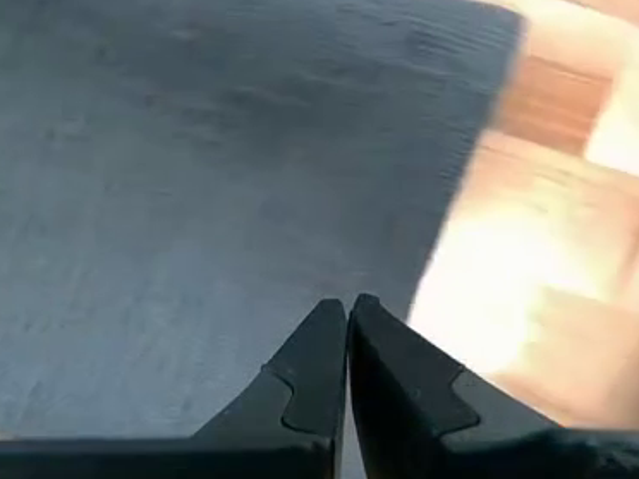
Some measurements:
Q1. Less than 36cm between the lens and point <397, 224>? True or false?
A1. true

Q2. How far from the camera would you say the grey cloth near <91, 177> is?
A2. ~18.6cm

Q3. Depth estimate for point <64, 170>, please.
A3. ~18.6cm

